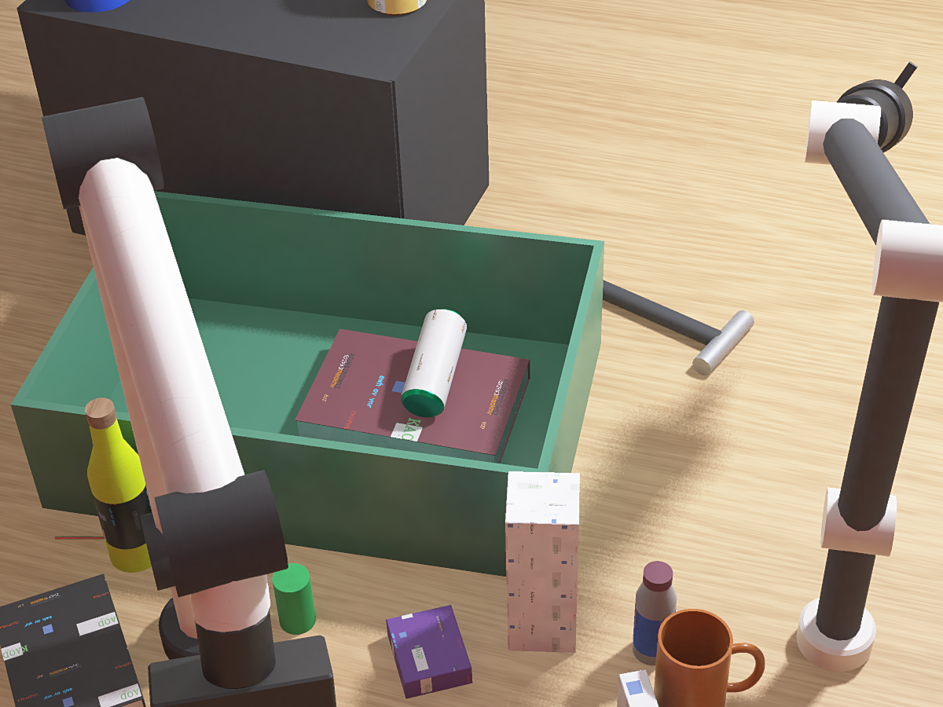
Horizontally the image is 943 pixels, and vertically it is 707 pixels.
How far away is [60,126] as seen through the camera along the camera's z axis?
134.3cm

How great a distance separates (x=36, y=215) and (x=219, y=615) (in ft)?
4.039

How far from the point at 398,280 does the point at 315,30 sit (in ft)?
1.081

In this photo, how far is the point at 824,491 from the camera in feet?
6.223

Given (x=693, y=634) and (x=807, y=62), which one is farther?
(x=807, y=62)

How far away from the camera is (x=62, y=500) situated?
1894 millimetres

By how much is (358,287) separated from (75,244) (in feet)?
1.474

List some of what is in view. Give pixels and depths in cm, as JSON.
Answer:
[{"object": "book", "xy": [378, 413], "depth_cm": 196.1}, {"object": "cylinder", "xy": [294, 599], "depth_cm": 172.5}]

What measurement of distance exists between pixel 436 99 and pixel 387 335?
1.015 ft

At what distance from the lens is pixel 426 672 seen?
1688 millimetres

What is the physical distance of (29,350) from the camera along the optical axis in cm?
211.7

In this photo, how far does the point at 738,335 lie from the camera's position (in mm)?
2070

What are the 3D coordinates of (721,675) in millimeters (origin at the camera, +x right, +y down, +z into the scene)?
(247, 318, 1605)

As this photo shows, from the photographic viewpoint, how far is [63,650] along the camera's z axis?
172.1 centimetres

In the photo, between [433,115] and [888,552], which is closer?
[888,552]

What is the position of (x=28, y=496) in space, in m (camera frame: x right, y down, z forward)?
(-0.524, 0.169, 1.927)

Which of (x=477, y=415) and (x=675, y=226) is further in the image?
(x=675, y=226)

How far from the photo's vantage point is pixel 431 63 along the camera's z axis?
201.6 centimetres
